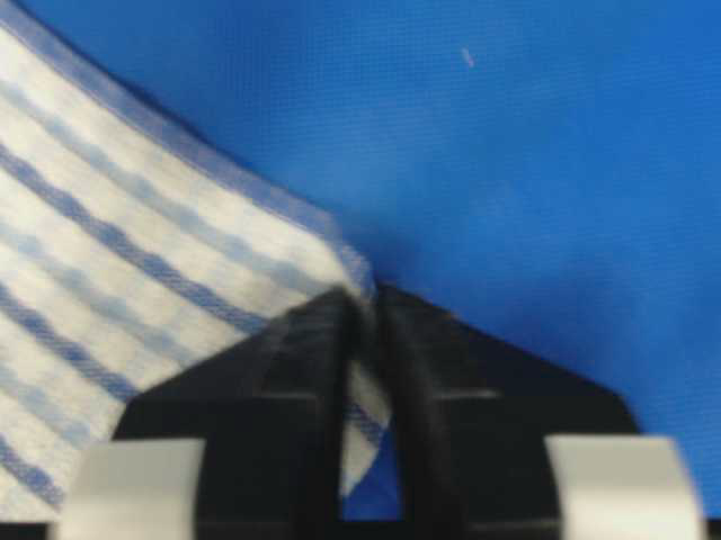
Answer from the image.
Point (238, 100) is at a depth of 6 in.
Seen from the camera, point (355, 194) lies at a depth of 6 in.
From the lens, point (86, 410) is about 7 in away.
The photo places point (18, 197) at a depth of 6 in.
